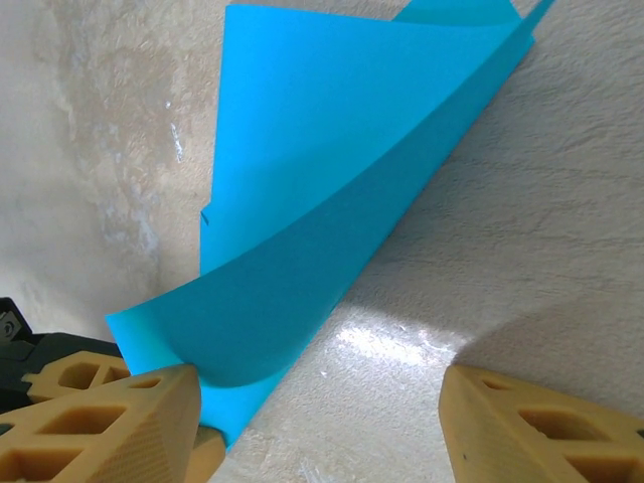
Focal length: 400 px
real distance the plane @ <322, 181> to point <302, 236> ... 20 millimeters
real distance point <545, 311> to point <326, 360> ... 60 millimeters
real distance point <497, 439> to point <303, 50> ... 88 millimeters
real distance point <342, 323> to point <230, 54> ... 77 millimeters
depth order point <303, 50> vs point <497, 439> - farther ... point <303, 50>
the plane @ <322, 181> depth from viewpoint ... 97 millimeters
